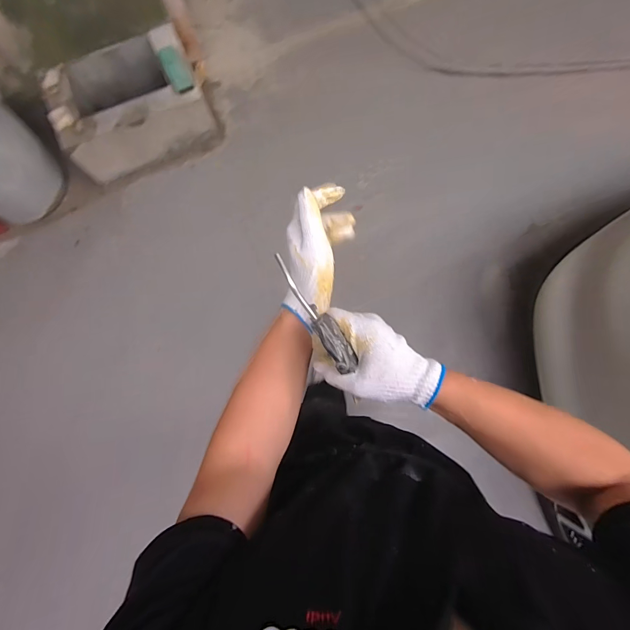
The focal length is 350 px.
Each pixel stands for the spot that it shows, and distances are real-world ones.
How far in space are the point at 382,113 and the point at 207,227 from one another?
106.9 cm

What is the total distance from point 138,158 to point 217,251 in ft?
1.666

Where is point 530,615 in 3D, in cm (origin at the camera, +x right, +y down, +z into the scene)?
(11.6, 16.2, 18.9)

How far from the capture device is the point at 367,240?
164.1 centimetres

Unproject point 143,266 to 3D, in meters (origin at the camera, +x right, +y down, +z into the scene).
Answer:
(-0.799, -0.225, 1.639)

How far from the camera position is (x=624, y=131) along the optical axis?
1.280 m

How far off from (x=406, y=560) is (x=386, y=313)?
1.447 m

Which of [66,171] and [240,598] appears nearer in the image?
[240,598]

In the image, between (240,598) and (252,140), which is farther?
(252,140)

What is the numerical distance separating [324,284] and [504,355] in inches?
49.96

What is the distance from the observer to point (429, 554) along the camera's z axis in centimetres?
23.9

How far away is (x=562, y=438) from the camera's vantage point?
1.128 ft

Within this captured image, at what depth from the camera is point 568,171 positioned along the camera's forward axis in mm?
1356

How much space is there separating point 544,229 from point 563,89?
912mm

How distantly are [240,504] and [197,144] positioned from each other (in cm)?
167.3

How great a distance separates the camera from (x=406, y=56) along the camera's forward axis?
5.540 feet

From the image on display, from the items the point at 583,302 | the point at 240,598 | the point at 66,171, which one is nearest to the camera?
the point at 240,598

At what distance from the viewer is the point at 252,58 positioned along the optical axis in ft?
5.548

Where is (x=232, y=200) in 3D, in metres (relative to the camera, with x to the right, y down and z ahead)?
(-0.402, -0.562, 1.723)

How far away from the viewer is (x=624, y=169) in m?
1.258

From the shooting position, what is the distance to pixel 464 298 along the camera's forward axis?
148.3 centimetres

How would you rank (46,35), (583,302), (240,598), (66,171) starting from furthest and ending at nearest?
1. (66,171)
2. (46,35)
3. (583,302)
4. (240,598)

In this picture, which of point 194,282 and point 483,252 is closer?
point 483,252
